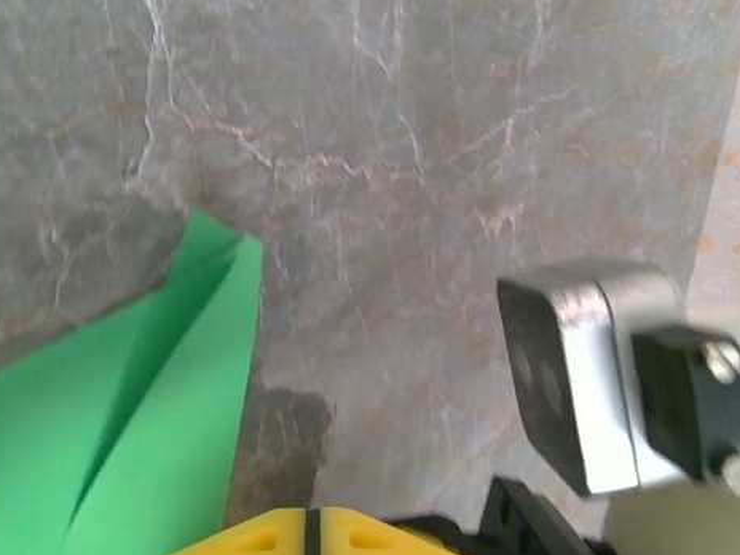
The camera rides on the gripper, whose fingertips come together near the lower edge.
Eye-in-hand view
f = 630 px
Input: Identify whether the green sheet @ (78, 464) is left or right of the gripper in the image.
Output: left
